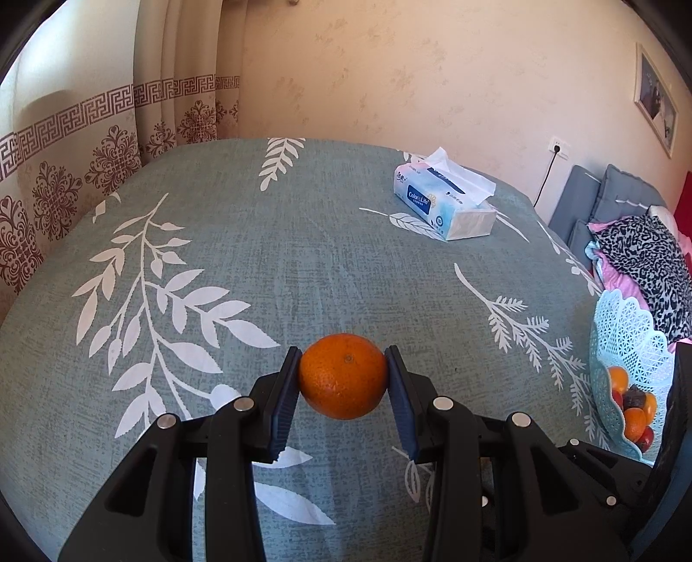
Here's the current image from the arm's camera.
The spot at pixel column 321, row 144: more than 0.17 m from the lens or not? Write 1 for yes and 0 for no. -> 1
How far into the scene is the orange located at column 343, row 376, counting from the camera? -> About 9.8 cm.
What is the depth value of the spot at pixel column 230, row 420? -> About 6.8 cm.
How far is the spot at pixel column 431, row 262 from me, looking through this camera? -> About 25.8 cm.
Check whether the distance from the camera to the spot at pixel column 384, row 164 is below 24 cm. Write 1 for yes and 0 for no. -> 0
